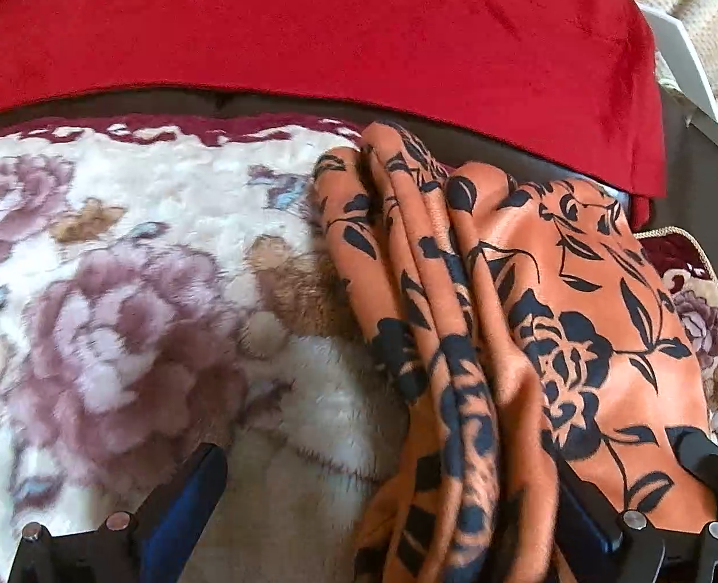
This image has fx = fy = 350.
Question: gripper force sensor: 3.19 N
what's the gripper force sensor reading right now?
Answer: the gripper force sensor reads 3.19 N.

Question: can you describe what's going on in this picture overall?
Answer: a gripper is reaching over a soft, cream-coloured fabric with big flowers on it. an orange cloth with a black floral pattern is lying on the right, partly between the gripper's fingers. a plain red fabric runs across the top.

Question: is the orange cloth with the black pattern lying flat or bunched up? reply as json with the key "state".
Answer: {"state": "bunched up"}

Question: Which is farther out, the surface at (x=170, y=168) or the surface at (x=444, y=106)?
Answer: the surface at (x=444, y=106)

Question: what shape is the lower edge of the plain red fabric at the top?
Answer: it's a gentle curve.

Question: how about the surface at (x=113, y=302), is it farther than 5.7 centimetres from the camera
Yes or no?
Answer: yes

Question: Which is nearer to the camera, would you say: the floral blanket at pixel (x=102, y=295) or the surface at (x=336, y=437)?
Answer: the surface at (x=336, y=437)

